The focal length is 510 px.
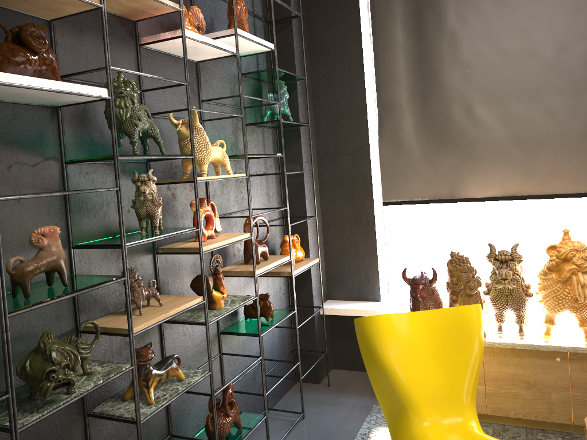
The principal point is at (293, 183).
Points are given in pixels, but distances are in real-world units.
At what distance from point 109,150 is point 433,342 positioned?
5.86 feet

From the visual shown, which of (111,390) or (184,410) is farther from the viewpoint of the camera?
(184,410)

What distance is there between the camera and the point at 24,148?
72.4 inches

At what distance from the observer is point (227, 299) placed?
9.10 feet

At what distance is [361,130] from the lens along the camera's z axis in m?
3.88

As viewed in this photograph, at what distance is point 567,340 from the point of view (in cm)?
291

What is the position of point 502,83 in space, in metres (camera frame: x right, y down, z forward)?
(1.43, -0.68, 3.47)

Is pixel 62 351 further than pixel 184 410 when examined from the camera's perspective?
No

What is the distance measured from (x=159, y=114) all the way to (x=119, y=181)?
0.75m

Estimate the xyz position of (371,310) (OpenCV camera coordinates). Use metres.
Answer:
(0.58, 0.94, 3.73)

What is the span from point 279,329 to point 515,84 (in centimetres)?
237

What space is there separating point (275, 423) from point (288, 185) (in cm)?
164

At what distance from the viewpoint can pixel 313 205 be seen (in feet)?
12.8

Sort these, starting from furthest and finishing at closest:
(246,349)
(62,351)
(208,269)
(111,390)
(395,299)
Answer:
(395,299) → (246,349) → (208,269) → (111,390) → (62,351)

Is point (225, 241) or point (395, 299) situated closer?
point (225, 241)

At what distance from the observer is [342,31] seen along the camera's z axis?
3.90 metres

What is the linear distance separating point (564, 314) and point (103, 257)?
285 cm

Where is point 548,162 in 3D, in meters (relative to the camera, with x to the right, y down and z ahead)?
(1.70, -0.14, 3.38)

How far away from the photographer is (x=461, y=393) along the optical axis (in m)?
2.41

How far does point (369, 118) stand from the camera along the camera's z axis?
3.90 meters

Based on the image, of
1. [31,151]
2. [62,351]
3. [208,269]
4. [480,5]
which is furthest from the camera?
[480,5]

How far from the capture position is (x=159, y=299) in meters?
2.22

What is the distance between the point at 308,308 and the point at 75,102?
245 cm
